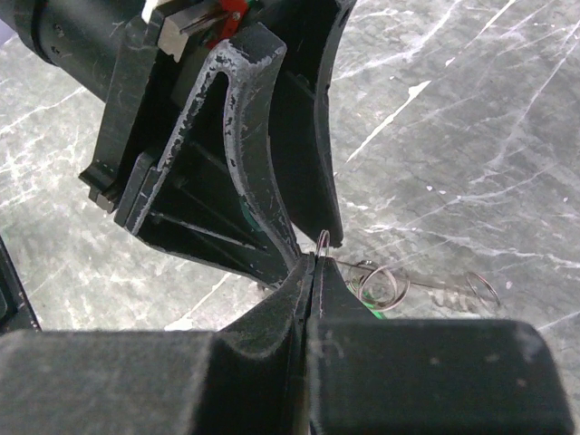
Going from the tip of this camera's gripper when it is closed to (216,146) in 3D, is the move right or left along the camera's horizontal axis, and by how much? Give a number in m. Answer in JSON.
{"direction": "left", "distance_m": 0.035}

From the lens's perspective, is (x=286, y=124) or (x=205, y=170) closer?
(x=205, y=170)

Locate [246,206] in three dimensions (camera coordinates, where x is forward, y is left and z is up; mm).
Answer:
(145, 15, 4)

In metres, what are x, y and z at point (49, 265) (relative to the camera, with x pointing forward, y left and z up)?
(0.439, 0.250, -0.051)

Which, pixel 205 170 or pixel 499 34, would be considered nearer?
pixel 205 170

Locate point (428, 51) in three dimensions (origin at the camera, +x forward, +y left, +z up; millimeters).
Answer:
(337, -123, 149)

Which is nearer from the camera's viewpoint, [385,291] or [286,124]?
[286,124]

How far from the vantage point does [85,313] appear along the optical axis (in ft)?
1.321

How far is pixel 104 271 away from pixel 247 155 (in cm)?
34.1

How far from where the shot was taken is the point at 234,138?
0.357ft

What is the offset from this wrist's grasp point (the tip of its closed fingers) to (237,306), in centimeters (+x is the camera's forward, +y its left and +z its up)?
(19.3, 5.5, -5.8)

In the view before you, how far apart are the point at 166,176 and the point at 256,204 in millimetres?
30

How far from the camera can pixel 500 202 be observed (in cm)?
28.1

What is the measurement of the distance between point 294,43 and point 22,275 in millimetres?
438

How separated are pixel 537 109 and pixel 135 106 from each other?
0.297m

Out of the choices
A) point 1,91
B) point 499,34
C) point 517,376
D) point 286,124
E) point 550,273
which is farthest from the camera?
point 1,91

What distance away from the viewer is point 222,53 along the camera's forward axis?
9.5 centimetres

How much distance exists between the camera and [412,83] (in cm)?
33.4

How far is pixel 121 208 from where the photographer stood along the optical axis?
0.152 metres

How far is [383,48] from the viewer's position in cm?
35.5

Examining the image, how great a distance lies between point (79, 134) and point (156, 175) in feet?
1.336

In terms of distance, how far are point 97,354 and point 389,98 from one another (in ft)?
1.124

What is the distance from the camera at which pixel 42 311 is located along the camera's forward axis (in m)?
0.425

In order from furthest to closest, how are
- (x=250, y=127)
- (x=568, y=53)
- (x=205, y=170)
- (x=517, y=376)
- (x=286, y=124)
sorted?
(x=568, y=53) → (x=286, y=124) → (x=205, y=170) → (x=250, y=127) → (x=517, y=376)

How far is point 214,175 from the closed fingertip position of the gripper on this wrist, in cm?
5.0

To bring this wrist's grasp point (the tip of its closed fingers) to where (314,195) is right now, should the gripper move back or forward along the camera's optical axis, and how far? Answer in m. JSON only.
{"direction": "forward", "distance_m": 0.039}

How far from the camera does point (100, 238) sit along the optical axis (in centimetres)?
42.2
